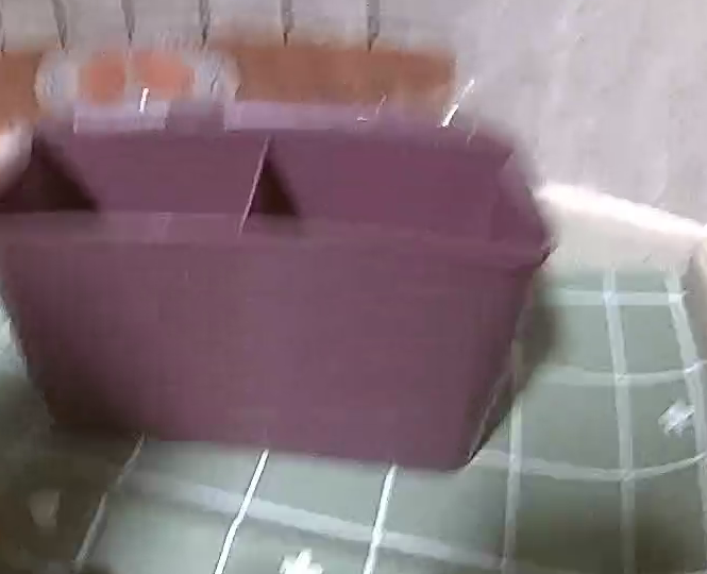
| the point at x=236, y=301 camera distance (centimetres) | 19.9 |
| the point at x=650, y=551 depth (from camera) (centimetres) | 21.6 |
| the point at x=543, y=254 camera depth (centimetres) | 18.6 |
